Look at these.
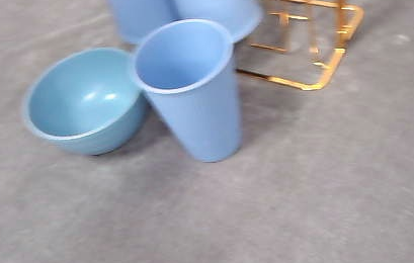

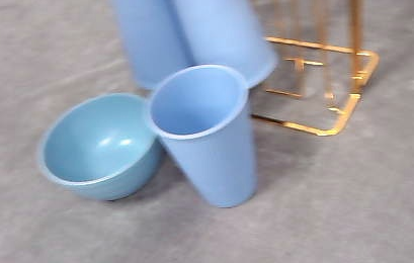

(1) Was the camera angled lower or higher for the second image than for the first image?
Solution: Higher.
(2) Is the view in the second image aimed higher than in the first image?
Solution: Yes.
